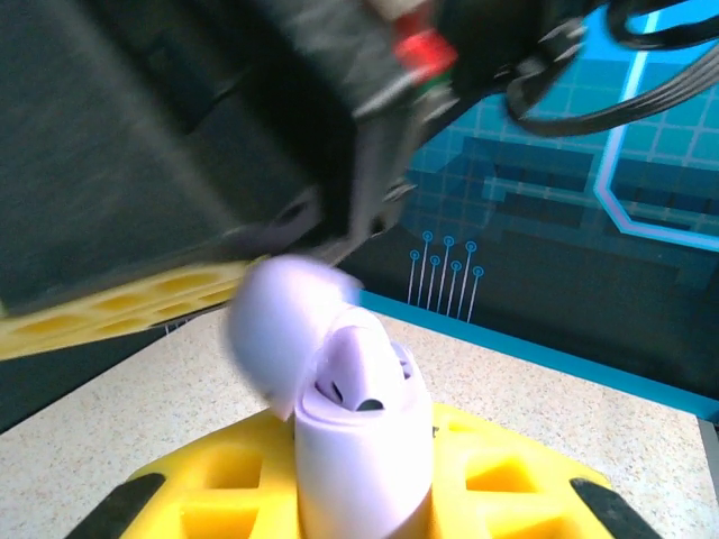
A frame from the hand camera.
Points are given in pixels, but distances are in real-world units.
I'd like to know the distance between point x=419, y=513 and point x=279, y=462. about 2.2 centimetres
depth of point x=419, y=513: about 5.8 centimetres
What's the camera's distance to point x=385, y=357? about 6.2 centimetres
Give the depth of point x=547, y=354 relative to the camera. about 66.9 centimetres
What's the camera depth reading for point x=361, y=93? about 4.6 centimetres
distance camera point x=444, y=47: about 7.7 centimetres
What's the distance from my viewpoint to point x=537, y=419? about 53.8 centimetres
